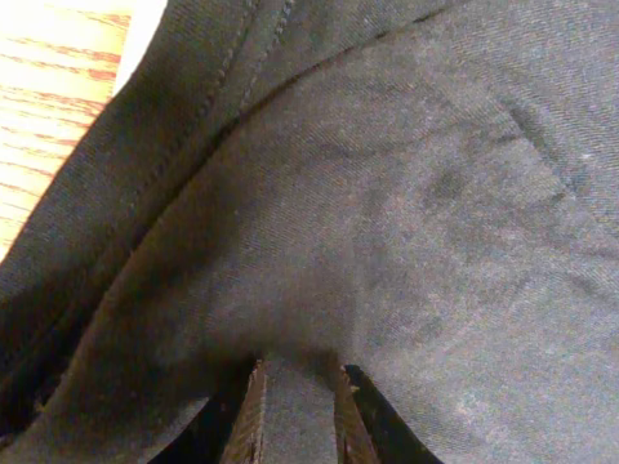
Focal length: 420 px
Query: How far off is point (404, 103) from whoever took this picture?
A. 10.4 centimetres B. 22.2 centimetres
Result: A. 10.4 centimetres
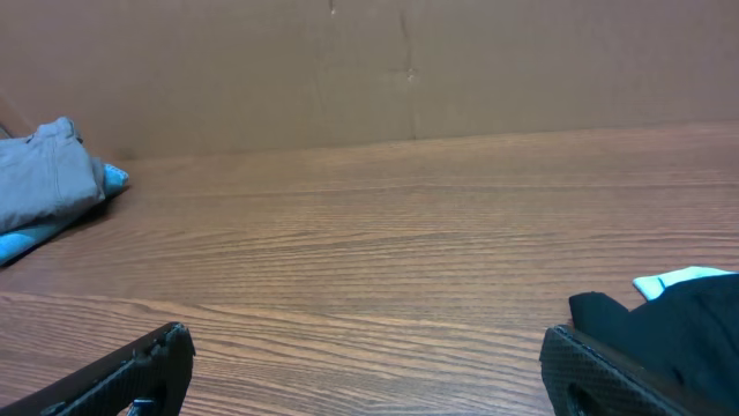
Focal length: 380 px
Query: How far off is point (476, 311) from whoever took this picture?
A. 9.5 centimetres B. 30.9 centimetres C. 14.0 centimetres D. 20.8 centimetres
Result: B. 30.9 centimetres
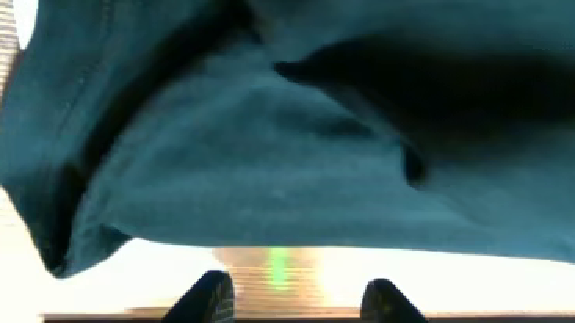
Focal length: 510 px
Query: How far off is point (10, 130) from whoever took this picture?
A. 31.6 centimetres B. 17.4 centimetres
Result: B. 17.4 centimetres
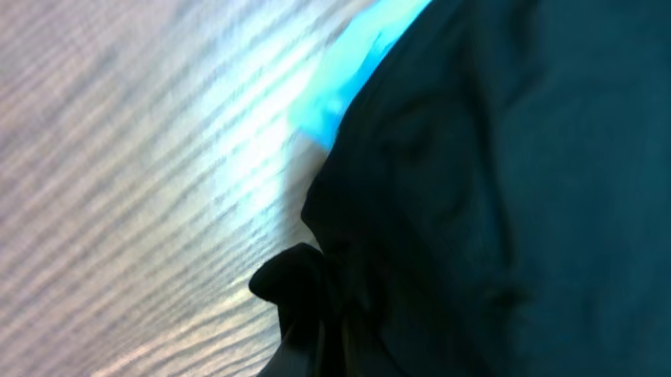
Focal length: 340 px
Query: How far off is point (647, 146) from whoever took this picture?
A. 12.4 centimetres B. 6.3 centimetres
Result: A. 12.4 centimetres
